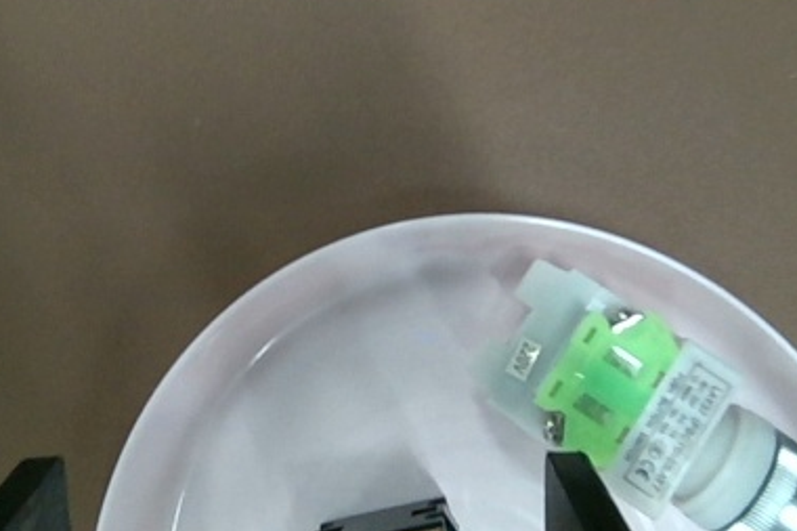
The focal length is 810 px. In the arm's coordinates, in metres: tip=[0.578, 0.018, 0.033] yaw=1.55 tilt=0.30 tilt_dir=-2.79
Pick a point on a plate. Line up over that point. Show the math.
Plate: at (324, 401)
Where the gripper would land: (331, 438)
Error right in the image ≈ -0.002 m
Error up in the image ≈ 0.009 m
Image right, in the arm's axes = (cos(yaw), sin(yaw)) = (cos(1.55), sin(1.55)) = (0.021, 1.000)
Image up, in the arm's axes = (-sin(yaw), cos(yaw)) = (-1.000, 0.021)
Move = error right * image right + error up * image up = -0.002 * (0.021, 1.000) + 0.009 * (-1.000, 0.021) = (-0.009, -0.002) m
Goal = tip + move = (0.578, 0.018) + (-0.009, -0.002) = (0.569, 0.016) m
Distance to move = sqrt((-0.009)^2 + (-0.002)^2) = 0.009 m
Lined up before the move (within 0.02 m)? 0.009 < 0.02, so yes
